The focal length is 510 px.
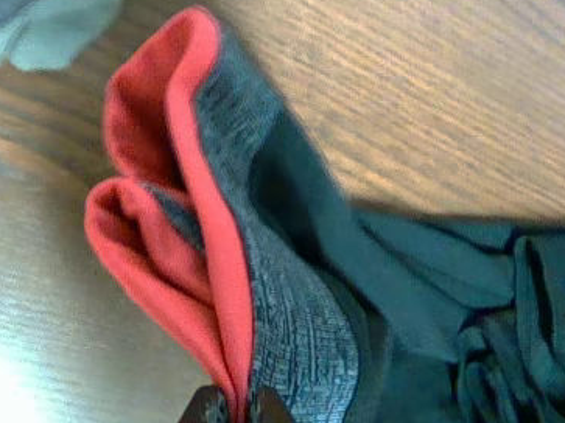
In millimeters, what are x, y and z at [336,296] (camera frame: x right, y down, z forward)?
(27, 43, 260)

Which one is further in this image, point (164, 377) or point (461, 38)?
point (461, 38)

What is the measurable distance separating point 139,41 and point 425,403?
249 millimetres

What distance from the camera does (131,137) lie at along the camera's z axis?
0.204 metres

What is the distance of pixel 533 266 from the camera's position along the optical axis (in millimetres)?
331

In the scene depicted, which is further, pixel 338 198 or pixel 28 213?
pixel 338 198

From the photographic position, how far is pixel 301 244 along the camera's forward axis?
259mm

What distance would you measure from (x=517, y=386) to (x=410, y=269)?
0.107 meters

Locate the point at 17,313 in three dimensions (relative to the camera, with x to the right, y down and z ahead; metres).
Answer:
(-0.114, 0.044, 0.206)

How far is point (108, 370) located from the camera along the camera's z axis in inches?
8.69

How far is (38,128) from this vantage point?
21.4cm

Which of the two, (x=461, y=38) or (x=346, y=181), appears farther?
(x=461, y=38)

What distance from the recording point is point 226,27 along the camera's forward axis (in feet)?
0.836

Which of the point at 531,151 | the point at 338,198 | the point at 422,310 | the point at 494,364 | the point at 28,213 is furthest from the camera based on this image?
the point at 531,151

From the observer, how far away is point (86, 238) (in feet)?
0.721

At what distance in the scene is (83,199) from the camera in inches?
8.69

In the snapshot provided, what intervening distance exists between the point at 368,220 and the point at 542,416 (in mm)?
172

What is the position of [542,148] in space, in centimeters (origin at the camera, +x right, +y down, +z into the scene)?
(16.9, -4.1, 34.7)

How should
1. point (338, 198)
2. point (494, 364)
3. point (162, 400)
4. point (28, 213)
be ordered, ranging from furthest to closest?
point (494, 364) → point (338, 198) → point (162, 400) → point (28, 213)

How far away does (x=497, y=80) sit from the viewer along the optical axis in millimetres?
332

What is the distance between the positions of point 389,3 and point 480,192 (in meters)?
0.125

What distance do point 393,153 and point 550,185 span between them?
5.00 inches
